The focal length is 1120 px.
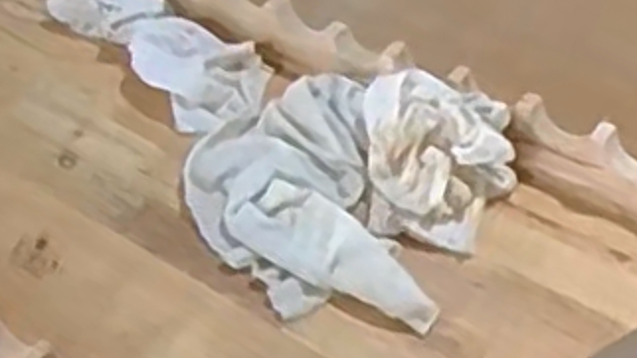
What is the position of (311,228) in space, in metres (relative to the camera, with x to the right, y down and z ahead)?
(-0.005, 0.029, 0.677)

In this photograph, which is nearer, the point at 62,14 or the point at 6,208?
the point at 6,208

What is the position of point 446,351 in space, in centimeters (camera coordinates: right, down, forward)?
(7.0, 9.4, 63.6)

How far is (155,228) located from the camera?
696mm

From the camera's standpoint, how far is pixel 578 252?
0.69m

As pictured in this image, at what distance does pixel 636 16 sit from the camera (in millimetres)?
935

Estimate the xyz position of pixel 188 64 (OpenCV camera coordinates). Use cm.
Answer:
(-9.3, -8.2, 79.7)

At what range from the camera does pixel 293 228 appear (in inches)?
26.73

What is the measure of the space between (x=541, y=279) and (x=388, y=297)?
3.77 inches

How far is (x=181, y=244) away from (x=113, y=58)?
21.3cm

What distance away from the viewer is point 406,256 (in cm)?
68.2

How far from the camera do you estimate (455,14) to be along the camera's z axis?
94.3cm

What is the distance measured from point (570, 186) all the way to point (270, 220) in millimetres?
196

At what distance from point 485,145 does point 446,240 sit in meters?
0.06

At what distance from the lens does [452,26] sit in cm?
92.0

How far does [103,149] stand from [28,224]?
0.289ft

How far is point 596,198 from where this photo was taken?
0.73m

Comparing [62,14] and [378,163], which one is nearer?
[378,163]

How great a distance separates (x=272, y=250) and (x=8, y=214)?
170mm

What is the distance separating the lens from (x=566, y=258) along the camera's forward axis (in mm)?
685

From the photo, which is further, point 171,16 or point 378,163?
point 171,16
